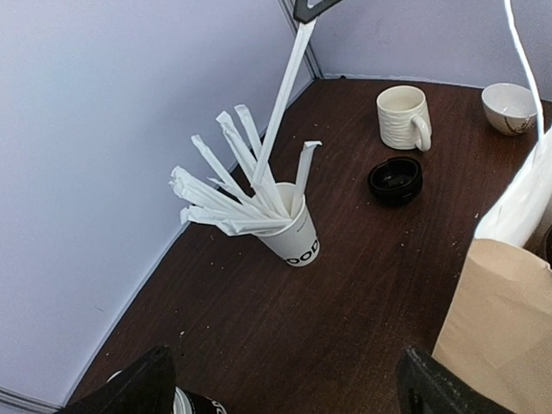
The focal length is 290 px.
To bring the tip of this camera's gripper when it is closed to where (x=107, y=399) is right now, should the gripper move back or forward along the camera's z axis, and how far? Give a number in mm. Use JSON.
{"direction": "back", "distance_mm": 38}

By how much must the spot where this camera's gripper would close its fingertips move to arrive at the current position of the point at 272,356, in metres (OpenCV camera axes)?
(-0.016, 0.141, 0.275)

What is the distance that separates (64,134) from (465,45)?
86.5 cm

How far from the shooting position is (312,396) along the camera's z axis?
31.4 centimetres

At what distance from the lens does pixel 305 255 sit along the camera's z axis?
41.8cm

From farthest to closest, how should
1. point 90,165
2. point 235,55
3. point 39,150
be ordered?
point 235,55, point 90,165, point 39,150

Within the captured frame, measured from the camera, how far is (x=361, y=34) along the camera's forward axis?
0.66 metres

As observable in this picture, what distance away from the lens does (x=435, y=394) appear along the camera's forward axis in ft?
0.21

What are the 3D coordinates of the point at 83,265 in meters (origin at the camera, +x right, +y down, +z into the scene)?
(-0.398, 0.098, 0.477)

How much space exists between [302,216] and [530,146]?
1.443 ft

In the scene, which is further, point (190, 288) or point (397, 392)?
point (190, 288)

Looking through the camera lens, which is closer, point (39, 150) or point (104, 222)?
point (39, 150)

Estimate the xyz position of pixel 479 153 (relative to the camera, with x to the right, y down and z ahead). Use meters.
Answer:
(0.344, -0.110, 0.424)

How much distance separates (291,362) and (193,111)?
528 mm

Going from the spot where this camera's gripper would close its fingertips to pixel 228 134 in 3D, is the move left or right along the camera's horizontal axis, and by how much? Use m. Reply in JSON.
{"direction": "left", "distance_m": 0.069}

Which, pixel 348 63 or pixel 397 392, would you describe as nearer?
pixel 397 392

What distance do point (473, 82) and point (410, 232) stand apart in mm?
496

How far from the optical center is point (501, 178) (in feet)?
1.24

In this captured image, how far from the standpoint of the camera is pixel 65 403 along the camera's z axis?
17.60 inches

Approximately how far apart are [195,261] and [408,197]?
0.40m

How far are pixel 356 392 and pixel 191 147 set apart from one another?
1.842 feet

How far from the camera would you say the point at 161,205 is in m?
0.59

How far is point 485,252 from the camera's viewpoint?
0.10 m

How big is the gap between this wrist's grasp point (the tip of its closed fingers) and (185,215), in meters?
0.21

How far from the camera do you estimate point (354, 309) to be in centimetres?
36.6

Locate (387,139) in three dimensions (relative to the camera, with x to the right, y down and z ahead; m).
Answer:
(0.192, -0.141, 0.501)

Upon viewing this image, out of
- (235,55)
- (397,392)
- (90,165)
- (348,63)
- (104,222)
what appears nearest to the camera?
(397,392)
